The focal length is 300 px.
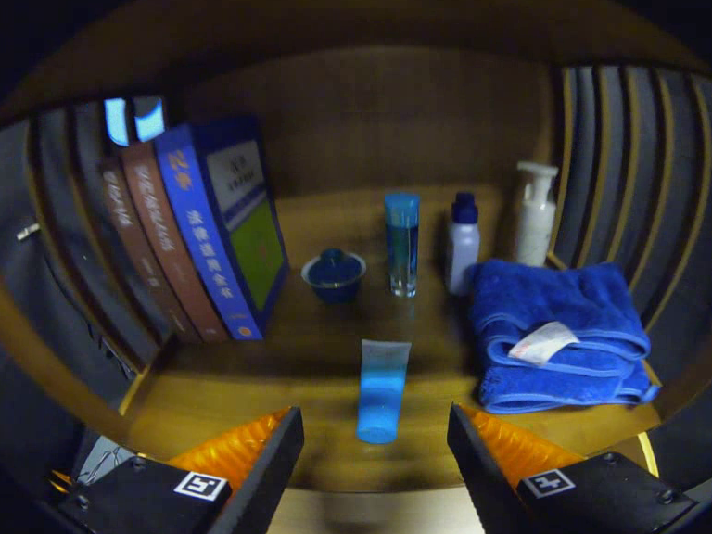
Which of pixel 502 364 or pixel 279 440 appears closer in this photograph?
pixel 279 440

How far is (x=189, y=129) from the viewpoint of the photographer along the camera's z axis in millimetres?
209

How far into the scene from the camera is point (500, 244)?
445 mm

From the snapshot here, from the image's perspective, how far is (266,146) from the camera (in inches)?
15.17

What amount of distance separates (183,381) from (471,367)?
12.42 inches

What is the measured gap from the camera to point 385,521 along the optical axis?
13.8 cm

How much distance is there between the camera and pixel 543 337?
193 mm

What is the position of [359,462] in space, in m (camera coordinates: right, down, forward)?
(0.000, 0.173, 0.191)

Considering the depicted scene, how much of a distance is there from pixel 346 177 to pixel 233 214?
0.175 m

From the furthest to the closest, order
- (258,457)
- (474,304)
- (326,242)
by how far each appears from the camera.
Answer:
(326,242)
(474,304)
(258,457)

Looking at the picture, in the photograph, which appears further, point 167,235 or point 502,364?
point 167,235

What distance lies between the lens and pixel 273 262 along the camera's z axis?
1.351ft

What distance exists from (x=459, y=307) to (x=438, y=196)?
183mm

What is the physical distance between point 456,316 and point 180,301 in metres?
0.327

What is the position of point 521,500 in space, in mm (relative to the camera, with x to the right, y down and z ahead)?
(46, 74, 50)

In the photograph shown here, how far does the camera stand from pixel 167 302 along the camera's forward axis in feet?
1.011

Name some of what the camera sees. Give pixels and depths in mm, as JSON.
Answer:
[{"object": "dark-blue cap", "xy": [464, 211], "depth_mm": 322}, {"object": "wooden counter", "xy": [193, 404], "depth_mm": 253}, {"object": "translucent blue squeeze tube", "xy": [383, 390], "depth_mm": 227}, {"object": "folded blue terry towel", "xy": [556, 334], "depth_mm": 192}, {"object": "blue cap", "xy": [402, 209], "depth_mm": 318}, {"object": "small round dark-blue lidded dish", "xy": [335, 274], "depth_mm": 358}]

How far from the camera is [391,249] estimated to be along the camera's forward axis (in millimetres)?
359
